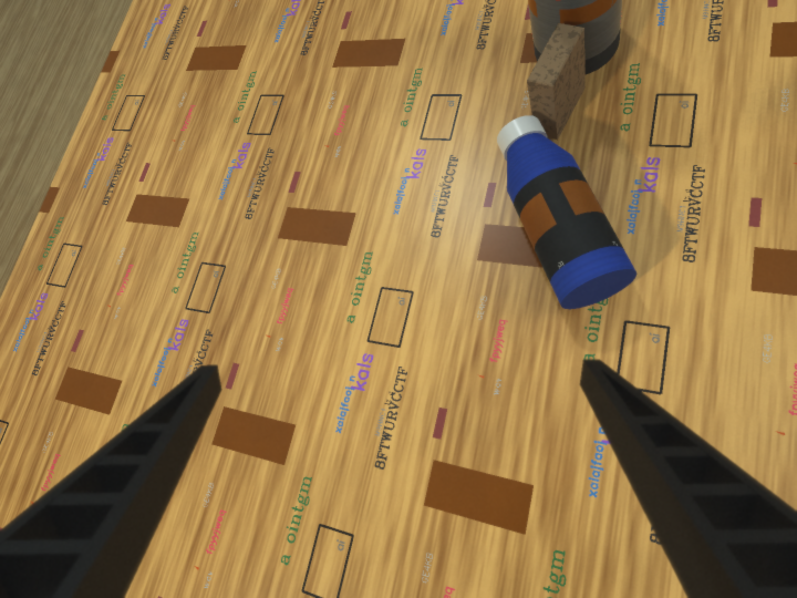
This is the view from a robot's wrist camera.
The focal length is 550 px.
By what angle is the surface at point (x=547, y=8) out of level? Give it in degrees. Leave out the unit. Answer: 90
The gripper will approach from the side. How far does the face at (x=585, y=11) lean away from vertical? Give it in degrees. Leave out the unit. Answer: 0
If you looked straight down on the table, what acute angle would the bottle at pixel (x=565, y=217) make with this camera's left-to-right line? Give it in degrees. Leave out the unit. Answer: 72
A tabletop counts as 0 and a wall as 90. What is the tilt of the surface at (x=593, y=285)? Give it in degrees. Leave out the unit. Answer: 90
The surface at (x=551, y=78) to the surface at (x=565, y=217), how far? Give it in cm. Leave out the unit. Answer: 9
